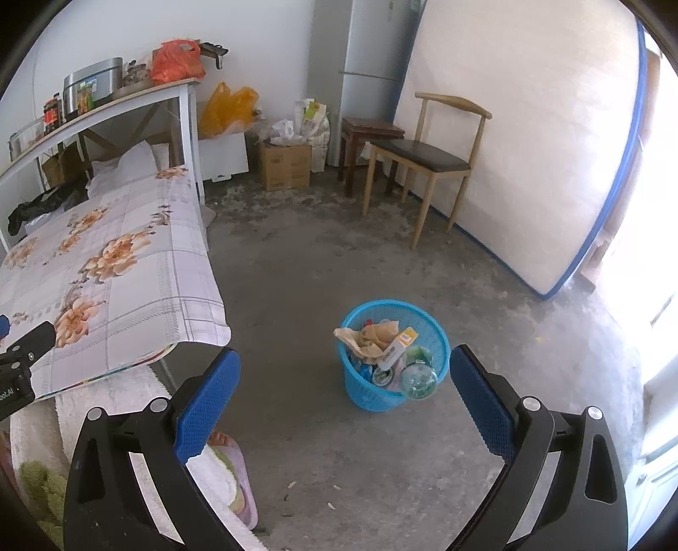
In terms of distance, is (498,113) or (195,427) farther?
(498,113)

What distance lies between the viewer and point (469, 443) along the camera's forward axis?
21.70 inches

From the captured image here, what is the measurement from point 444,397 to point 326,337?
39.9cm

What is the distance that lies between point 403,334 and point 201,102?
6.910 feet

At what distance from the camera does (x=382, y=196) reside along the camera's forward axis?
5.075 feet

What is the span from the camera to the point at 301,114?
1740 millimetres

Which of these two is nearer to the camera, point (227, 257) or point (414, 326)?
point (414, 326)

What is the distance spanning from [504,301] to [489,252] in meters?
0.355

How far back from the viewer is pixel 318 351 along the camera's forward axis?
0.735 metres

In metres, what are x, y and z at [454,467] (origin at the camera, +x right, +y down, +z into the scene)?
(0.280, 0.488, 0.502)

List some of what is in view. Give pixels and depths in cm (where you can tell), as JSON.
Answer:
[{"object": "blue trash basket", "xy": [360, 394]}, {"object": "grey concrete floor", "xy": [297, 271], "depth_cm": 97.3}, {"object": "white mattress", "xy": [521, 161], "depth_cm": 91.8}, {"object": "wooden chair", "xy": [428, 157], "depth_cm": 97.8}]

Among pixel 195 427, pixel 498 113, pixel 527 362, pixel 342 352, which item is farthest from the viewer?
pixel 498 113

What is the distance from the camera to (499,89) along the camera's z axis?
85.5 cm

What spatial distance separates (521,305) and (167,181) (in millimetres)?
1339

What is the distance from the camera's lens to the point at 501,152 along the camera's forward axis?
99.4 centimetres

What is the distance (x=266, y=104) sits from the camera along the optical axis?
5.554 ft

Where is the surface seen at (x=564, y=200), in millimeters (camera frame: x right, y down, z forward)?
(948, -343, 797)

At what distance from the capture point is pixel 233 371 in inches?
3.91
